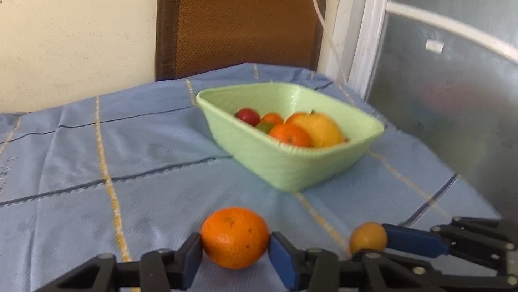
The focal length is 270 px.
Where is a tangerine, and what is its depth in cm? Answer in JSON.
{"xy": [235, 234], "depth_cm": 14.3}
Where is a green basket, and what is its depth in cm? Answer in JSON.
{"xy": [287, 167], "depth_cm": 21.2}
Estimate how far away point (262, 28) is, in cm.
46.6
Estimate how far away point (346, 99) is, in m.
0.493
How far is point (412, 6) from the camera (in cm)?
37.8
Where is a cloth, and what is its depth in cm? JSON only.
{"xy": [29, 199], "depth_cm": 18.6}
